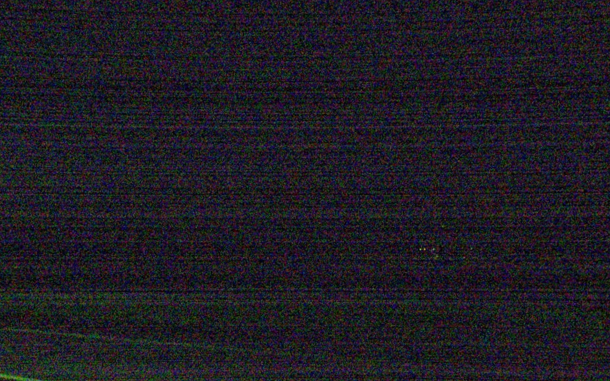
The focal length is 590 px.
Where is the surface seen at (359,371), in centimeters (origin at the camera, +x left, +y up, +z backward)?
(-80, -252, -836)

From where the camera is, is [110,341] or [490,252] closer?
[110,341]

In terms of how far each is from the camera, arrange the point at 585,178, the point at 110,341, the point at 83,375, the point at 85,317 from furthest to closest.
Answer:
1. the point at 585,178
2. the point at 85,317
3. the point at 110,341
4. the point at 83,375

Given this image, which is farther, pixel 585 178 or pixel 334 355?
pixel 585 178

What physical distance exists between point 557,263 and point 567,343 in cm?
1466

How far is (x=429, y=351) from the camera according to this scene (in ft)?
34.5

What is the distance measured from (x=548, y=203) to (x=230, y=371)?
21.0 metres

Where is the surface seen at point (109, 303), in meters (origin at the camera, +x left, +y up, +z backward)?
(5.90, -3.25, -17.11)

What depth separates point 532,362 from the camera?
9.32 m

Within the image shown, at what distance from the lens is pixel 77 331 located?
42.9 ft

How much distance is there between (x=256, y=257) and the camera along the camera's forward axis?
2741 inches

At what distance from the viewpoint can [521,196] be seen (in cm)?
2661

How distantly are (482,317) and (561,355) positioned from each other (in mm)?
2062

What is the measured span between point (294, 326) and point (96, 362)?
5.90 metres

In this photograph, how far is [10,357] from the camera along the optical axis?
9.33 m

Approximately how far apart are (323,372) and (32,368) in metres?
4.31

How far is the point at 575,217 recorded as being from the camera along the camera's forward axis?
76.5 ft

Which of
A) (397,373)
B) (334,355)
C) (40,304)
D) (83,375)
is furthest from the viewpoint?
(40,304)

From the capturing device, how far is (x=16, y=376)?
7.66 m

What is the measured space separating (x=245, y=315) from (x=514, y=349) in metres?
6.66

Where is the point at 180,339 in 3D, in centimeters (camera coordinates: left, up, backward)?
(258, -294, -1176)

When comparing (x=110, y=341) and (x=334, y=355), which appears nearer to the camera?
(x=334, y=355)

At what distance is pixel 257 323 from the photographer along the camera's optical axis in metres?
14.5
